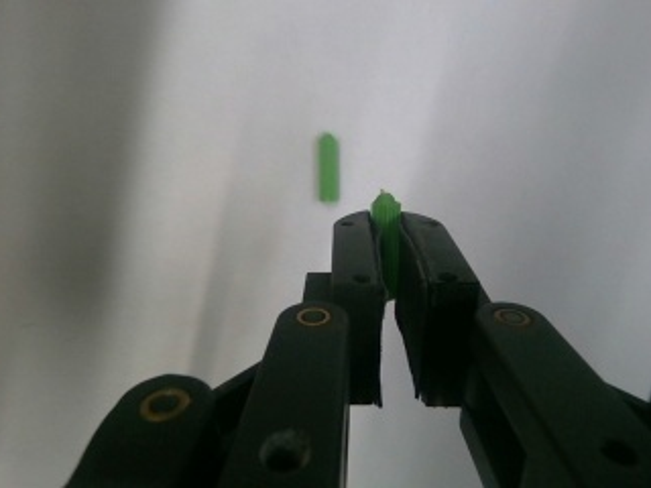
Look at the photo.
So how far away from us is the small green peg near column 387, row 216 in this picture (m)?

0.115

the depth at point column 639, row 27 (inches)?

6.1

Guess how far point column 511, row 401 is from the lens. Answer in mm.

61

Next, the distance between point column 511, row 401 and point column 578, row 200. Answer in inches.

5.3

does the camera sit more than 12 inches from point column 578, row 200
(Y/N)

N

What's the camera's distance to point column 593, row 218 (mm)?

168

